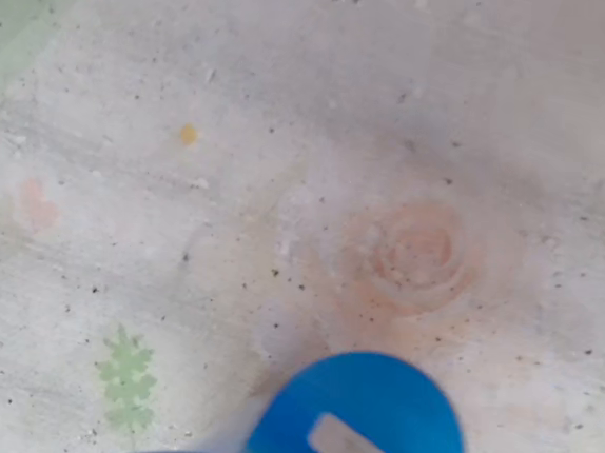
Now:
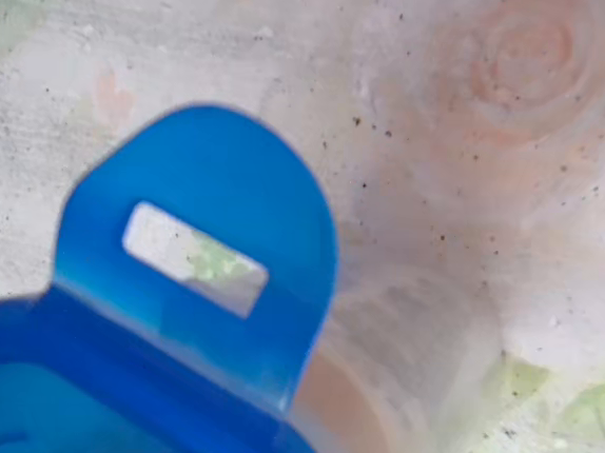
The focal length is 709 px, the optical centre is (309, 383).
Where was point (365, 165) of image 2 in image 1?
[278, 309]
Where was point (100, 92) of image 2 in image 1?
[24, 197]
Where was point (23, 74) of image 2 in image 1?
out of view
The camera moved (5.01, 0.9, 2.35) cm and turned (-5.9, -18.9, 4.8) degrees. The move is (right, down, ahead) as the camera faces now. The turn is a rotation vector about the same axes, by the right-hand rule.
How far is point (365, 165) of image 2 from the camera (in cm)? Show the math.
Same point in image 1: (278, 309)
Lens distortion: small, but non-square pixels can throw off triangulation
Depth ≈ 21.3 cm
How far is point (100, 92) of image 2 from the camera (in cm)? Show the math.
Same point in image 1: (24, 197)
Lens distortion: small, but non-square pixels can throw off triangulation
Depth ≈ 24.2 cm
